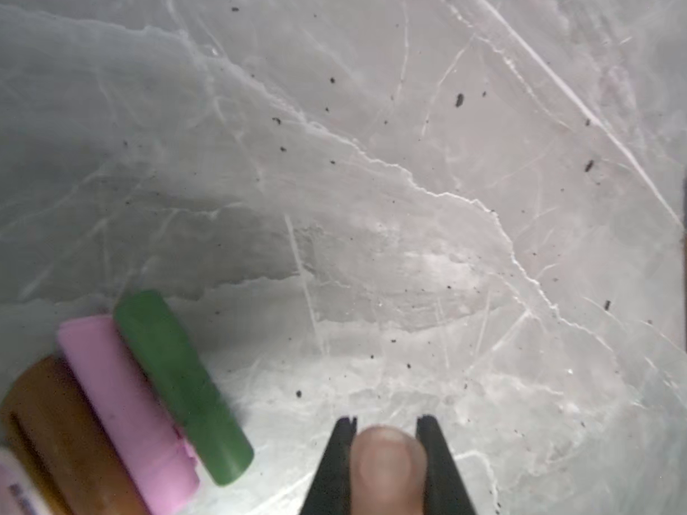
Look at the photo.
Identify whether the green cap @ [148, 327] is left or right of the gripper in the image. left
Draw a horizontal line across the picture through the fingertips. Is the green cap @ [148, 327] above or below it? above
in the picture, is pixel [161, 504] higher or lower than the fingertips lower
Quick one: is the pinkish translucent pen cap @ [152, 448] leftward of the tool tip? yep
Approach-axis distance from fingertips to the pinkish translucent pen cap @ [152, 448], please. ~7 millimeters
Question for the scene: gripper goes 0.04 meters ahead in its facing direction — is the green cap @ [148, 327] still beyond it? nope
